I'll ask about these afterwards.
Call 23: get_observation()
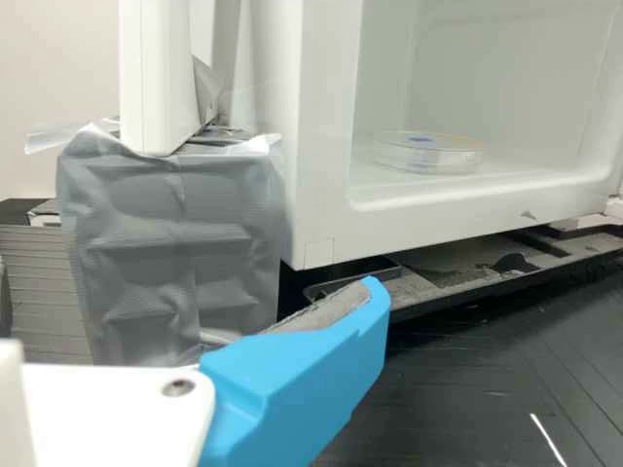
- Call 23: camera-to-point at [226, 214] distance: 20.4 cm
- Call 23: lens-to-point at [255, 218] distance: 20.8 cm
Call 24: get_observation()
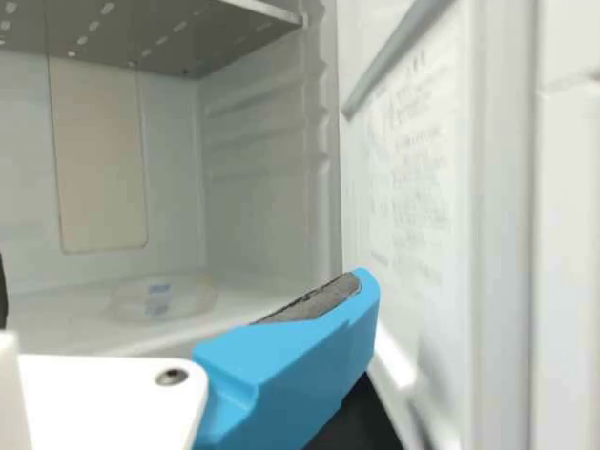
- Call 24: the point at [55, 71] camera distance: 50.0 cm
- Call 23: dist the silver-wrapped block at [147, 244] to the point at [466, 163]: 28.1 cm
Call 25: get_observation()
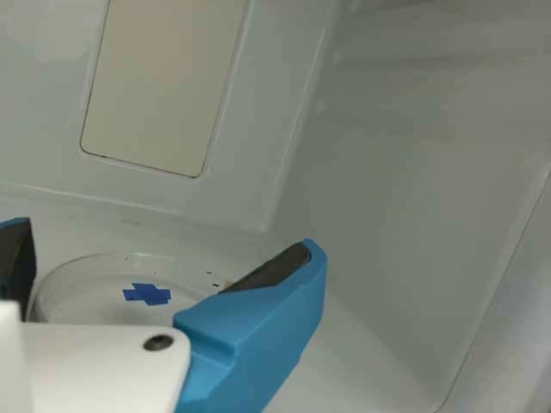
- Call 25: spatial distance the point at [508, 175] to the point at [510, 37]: 7.0 cm
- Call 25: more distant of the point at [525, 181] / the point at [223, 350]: the point at [525, 181]
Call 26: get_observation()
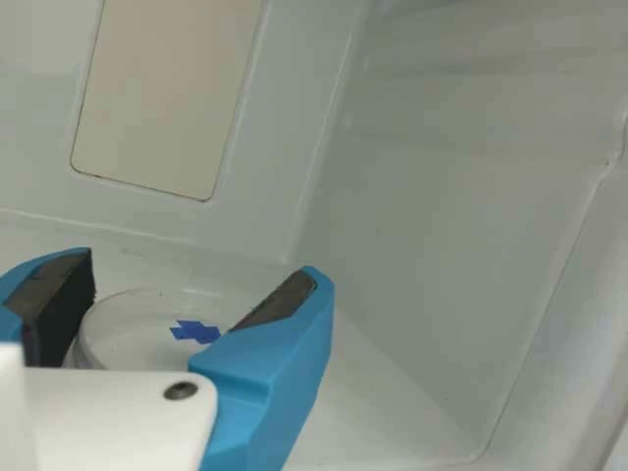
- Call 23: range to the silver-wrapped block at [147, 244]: 20.0 cm
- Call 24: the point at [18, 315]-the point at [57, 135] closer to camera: the point at [18, 315]
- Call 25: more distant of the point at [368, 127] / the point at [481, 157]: the point at [368, 127]
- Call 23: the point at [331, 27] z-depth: 20.5 cm
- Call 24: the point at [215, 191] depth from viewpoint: 59.8 cm
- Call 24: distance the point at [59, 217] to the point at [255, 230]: 23.4 cm
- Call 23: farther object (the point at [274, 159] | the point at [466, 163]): the point at [466, 163]
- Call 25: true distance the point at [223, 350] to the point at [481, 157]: 17.1 cm
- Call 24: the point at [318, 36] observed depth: 41.4 cm
